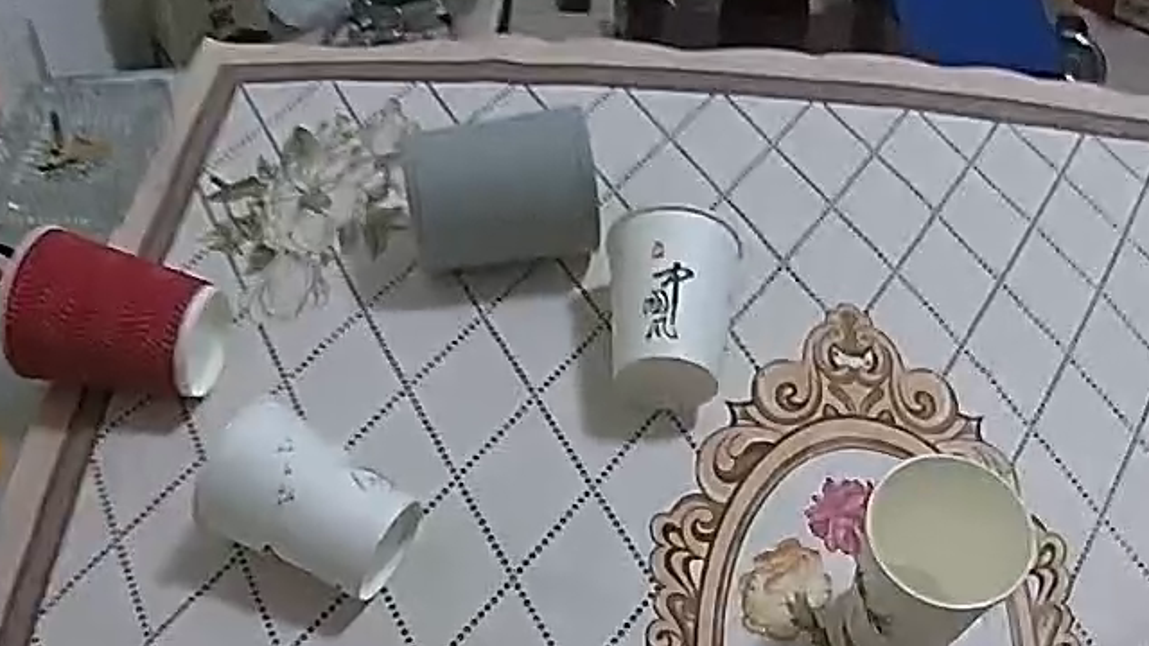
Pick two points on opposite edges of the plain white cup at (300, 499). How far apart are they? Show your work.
True size ≈ 6.1 cm
Edge pixels: (269, 557), (333, 442)
Size in the image = √((333 − 269)² + (557 − 442)²) = 132 px
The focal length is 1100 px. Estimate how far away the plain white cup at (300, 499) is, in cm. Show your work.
Depth = focal length × true size ÷ size in the image = 1100 × 6.1 ÷ 132 = 50.8 cm
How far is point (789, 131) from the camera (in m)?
0.70
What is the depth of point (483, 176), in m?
0.59
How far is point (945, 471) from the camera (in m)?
0.44
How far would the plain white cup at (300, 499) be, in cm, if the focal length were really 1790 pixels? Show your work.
Depth = focal length × true size ÷ size in the image = 1790 × 6.1 ÷ 132 = 82.7 cm
